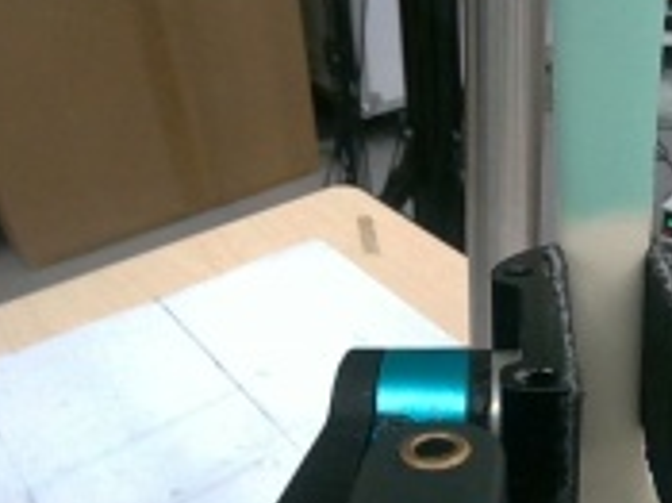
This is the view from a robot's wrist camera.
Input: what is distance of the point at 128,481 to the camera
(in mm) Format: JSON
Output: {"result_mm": 486}
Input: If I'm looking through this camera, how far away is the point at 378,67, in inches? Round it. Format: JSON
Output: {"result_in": 85}
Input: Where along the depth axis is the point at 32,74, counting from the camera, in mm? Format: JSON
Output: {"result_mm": 1845}
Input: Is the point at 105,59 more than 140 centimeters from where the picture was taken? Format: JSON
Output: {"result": true}
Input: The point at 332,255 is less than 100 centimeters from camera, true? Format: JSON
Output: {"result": true}
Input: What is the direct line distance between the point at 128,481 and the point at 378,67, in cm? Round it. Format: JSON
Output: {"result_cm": 179}
